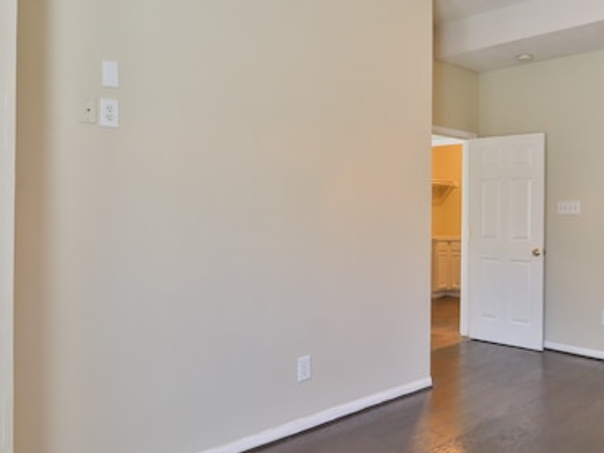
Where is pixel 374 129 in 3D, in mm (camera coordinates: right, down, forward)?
(466, -616, 3274)

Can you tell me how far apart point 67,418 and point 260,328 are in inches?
36.5

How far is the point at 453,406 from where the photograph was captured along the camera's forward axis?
332 cm

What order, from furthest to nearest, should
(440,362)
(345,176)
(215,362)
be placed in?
1. (440,362)
2. (345,176)
3. (215,362)

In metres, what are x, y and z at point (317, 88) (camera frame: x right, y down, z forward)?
(0.10, -0.78, 2.96)

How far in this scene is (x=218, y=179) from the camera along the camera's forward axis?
2.58m

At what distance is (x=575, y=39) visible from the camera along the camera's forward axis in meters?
3.95

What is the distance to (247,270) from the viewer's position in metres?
2.70

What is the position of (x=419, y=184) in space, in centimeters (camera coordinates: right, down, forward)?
(82, -29, 356)

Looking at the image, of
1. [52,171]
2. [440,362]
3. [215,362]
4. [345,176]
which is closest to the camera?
[52,171]

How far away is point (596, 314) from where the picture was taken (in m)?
4.30

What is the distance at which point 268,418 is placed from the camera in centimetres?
283

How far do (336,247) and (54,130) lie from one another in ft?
5.19

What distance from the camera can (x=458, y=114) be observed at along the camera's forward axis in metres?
4.85

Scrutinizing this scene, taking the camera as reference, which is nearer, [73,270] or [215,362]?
[73,270]

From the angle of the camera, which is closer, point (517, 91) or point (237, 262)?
point (237, 262)

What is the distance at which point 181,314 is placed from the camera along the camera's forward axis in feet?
8.18

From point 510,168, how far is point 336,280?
2.53 m

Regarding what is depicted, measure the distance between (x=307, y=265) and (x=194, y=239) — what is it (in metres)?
0.71

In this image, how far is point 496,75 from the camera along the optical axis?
4928 millimetres

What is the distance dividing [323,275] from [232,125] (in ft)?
3.26

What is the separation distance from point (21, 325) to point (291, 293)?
1262 millimetres
